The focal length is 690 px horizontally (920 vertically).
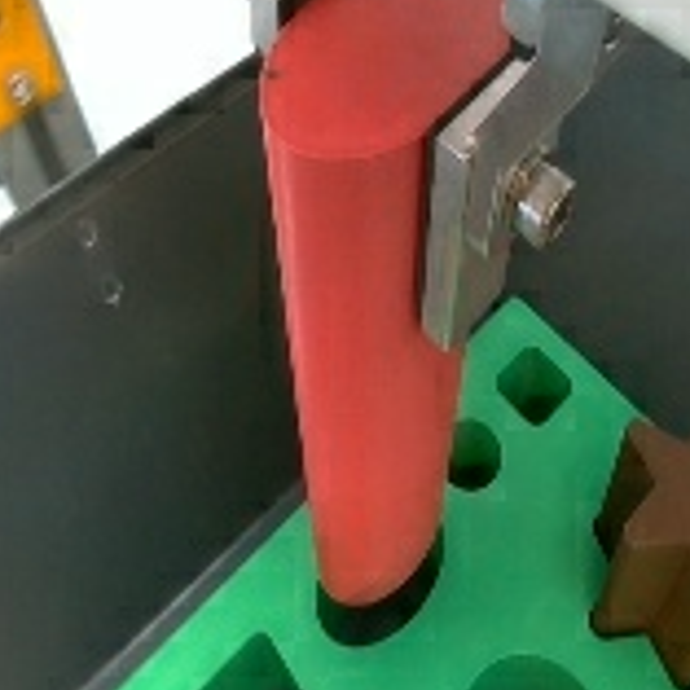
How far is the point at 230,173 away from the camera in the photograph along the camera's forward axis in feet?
0.909

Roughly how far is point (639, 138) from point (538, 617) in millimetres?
186

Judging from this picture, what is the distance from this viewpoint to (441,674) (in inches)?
9.53

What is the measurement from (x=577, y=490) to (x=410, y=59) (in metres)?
0.185

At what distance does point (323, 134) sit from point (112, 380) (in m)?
0.181

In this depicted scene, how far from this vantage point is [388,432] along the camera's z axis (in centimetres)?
16.5

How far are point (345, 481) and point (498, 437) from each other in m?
0.128

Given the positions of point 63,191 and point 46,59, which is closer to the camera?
point 63,191

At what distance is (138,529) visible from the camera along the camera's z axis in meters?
0.299

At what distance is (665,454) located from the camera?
0.219m

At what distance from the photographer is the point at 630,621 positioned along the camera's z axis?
0.235 m

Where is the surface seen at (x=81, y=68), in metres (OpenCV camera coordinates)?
(-0.212, -0.167, 0.554)

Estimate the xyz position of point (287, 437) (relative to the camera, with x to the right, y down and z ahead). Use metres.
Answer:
(-0.028, 0.034, 0.333)

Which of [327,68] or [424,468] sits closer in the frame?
[327,68]

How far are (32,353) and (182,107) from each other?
0.290 ft

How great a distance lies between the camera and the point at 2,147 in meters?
0.277

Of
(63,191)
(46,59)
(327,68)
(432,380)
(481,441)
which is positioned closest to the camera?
(327,68)

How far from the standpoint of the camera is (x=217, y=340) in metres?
0.296

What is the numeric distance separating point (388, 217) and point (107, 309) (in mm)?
171

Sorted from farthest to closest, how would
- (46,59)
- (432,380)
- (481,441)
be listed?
(481,441) → (46,59) → (432,380)

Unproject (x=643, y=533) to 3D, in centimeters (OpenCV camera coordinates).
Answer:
(9.1, 4.3, 20.7)

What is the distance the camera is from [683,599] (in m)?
0.214

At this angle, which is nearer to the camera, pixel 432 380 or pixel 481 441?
pixel 432 380
